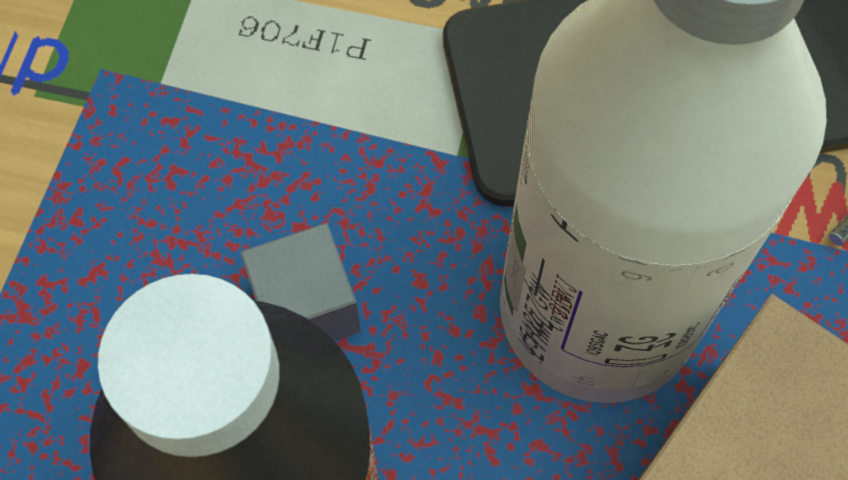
Question: How much distance separates the camera from the block @ x=305, y=279? Roughly is fine. Tell me briefly.
Answer: 363 millimetres, roughly.

Question: depth of the bottle @ x=224, y=391
Roughly is fine. Tell me briefly.
Answer: Around 205 millimetres.

Question: i need the depth for the spot at x=683, y=105
Roughly is fine. Answer in a sentence.
Answer: Its depth is about 237 millimetres.

Question: How far does the spot at x=239, y=424 lie from the point of view of this shot? Roughly is fine. Answer in a sentence.
Answer: The camera is 207 millimetres from the spot at x=239, y=424.

